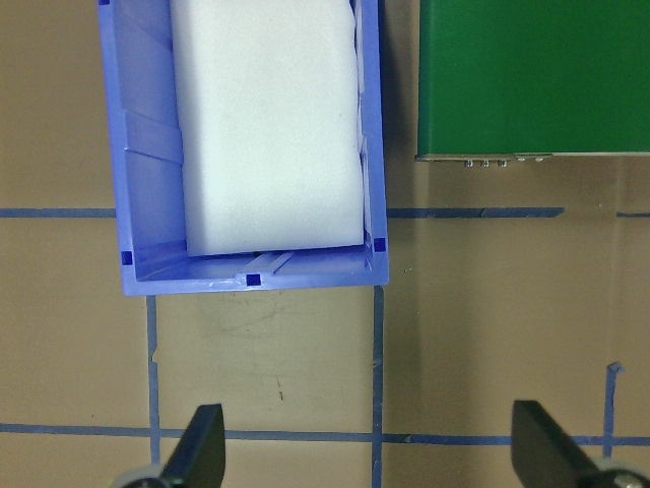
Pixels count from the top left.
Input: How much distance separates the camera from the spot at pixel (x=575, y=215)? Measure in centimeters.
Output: Close to 46.8 centimeters.
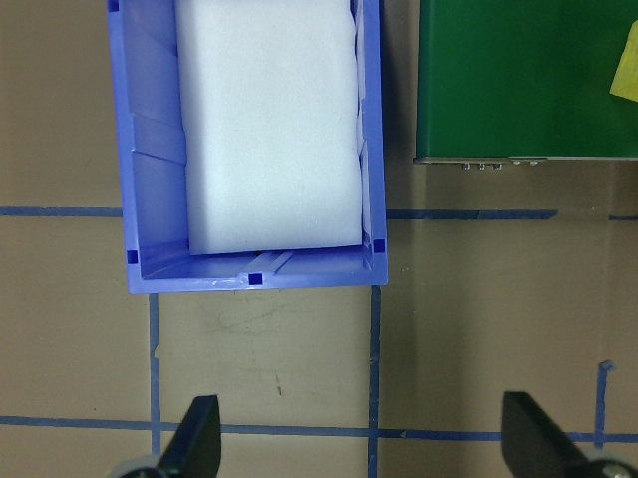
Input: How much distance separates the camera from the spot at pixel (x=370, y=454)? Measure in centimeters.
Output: Close to 50.5 centimeters.
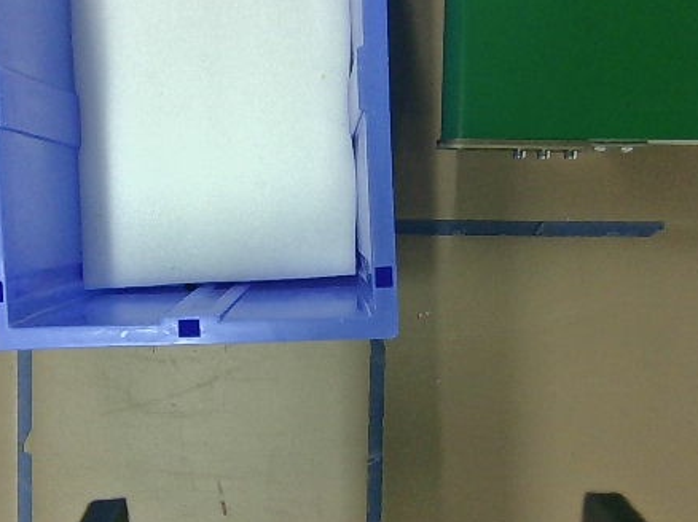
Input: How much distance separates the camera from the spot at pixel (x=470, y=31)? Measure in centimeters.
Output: Close to 41.6 centimeters.
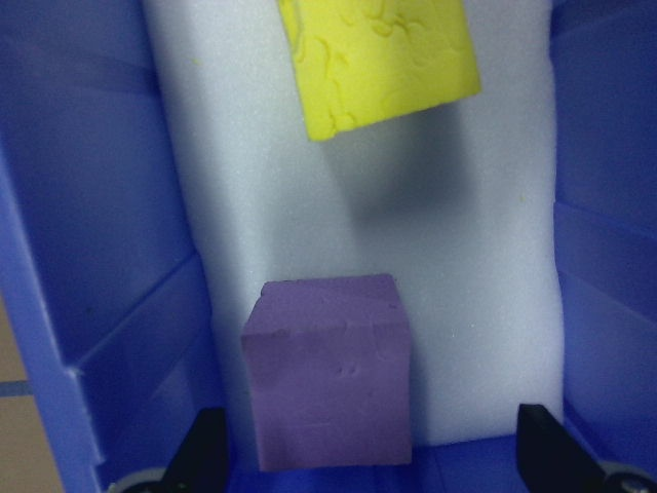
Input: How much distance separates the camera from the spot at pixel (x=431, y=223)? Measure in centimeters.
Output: Close to 21.8 centimeters.
